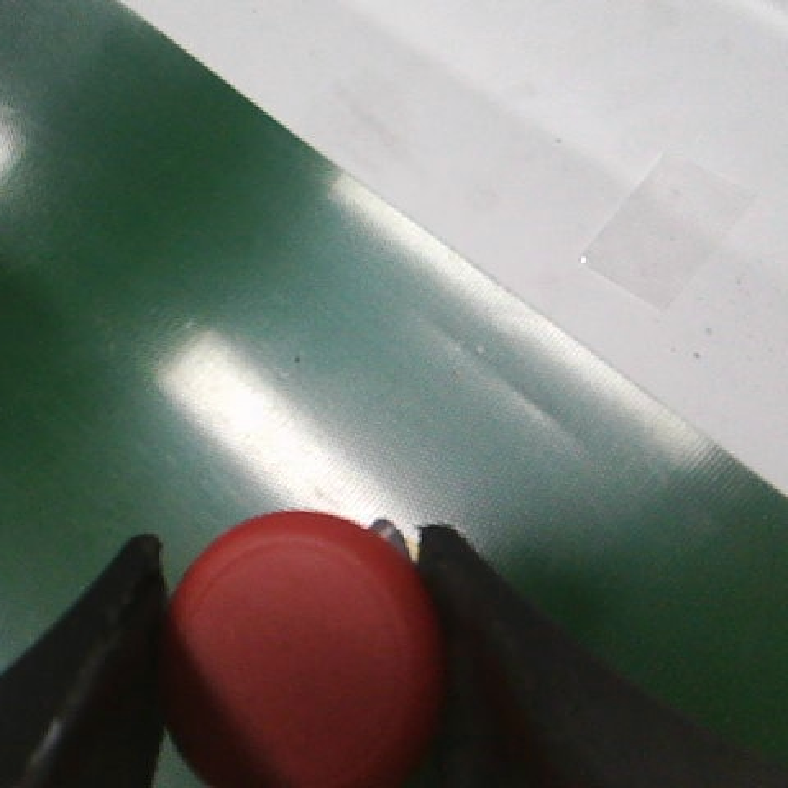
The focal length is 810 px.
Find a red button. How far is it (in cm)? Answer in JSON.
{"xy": [301, 660], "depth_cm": 9.8}
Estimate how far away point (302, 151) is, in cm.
20.5
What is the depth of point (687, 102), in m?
0.263
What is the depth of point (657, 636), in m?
0.161
